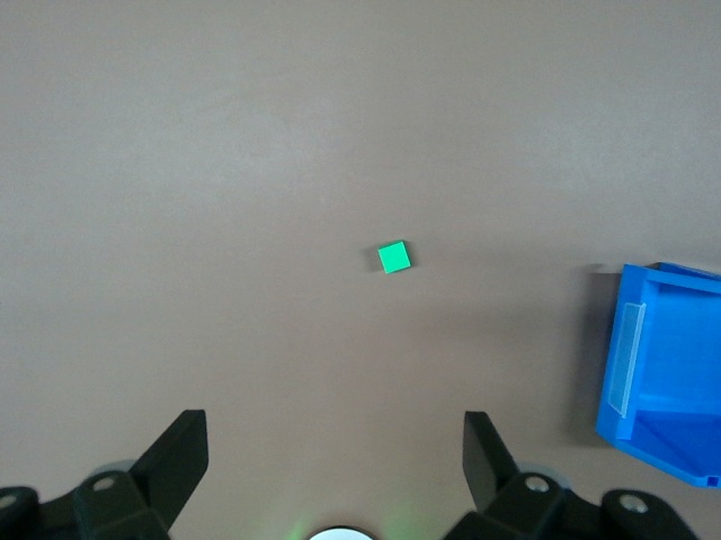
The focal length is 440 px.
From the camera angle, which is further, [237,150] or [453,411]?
[453,411]

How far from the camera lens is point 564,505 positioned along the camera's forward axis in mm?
99

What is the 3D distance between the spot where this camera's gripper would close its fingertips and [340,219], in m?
0.470

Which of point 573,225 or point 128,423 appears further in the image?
point 128,423

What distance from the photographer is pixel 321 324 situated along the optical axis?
640mm

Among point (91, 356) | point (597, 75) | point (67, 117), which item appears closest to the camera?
point (597, 75)

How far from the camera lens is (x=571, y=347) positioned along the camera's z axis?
2.048ft

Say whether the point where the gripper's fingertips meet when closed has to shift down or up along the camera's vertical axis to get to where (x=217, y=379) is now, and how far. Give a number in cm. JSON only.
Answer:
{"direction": "down", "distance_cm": 9.8}

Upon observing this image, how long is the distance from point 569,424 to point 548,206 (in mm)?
325

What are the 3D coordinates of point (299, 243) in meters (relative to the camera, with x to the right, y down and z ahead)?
(-0.092, -0.044, 0.622)

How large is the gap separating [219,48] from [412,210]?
0.340 metres

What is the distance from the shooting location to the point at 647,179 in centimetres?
57.9

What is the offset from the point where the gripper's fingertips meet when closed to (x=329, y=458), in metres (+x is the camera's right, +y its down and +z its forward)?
(-0.043, 0.224, 0.512)

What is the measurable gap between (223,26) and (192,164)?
188 mm

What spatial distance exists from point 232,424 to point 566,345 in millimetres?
515

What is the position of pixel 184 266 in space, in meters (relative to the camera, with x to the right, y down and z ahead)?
(-0.263, -0.013, 0.638)

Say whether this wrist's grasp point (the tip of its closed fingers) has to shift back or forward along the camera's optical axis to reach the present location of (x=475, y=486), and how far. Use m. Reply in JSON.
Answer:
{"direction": "back", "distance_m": 0.030}

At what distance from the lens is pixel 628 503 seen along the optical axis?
0.313ft

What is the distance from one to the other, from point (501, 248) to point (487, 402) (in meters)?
0.230

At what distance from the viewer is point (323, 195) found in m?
0.608

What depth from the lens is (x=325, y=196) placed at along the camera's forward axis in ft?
1.996

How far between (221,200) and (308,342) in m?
0.239

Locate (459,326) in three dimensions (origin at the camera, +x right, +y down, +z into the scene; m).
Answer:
(0.137, 0.075, 0.629)

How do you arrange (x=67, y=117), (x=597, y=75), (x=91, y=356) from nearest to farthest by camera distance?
(x=597, y=75)
(x=67, y=117)
(x=91, y=356)

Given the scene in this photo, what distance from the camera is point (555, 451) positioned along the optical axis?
65.3 cm

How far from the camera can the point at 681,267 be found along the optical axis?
569 mm
